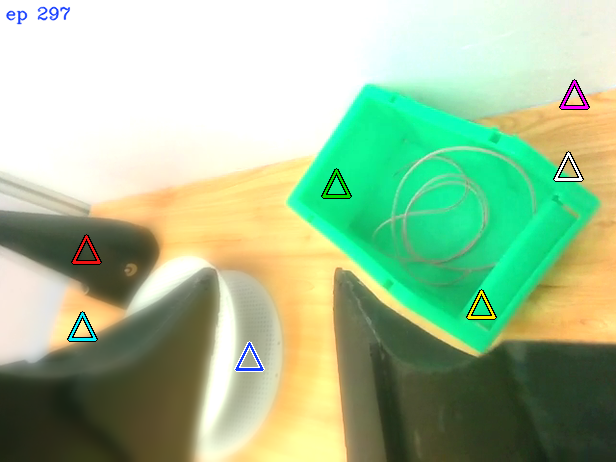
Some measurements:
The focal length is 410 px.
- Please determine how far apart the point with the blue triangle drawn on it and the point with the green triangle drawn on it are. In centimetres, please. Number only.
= 18.2
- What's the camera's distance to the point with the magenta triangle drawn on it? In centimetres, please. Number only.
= 31.5
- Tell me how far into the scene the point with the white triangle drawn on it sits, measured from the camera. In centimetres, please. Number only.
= 30.6
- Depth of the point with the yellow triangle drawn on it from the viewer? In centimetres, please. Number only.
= 26.6
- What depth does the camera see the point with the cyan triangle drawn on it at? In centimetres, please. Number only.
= 66.1
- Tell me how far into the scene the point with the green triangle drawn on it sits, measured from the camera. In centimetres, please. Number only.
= 35.9
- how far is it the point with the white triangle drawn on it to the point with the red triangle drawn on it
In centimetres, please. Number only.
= 52.9
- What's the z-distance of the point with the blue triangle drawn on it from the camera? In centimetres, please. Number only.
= 39.0
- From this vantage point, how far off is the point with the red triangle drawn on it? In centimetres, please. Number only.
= 52.2
